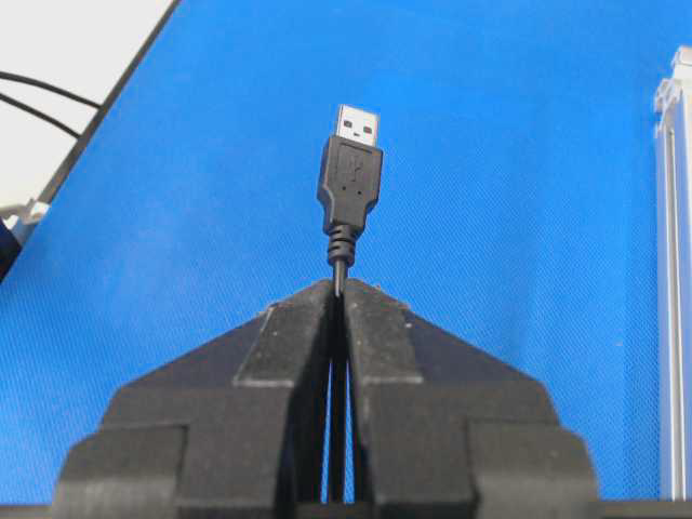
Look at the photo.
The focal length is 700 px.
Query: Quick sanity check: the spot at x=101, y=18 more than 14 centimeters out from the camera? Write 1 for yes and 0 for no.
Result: 1
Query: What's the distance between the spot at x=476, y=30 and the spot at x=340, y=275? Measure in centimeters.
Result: 21.4
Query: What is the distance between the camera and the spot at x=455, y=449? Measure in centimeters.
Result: 7.1
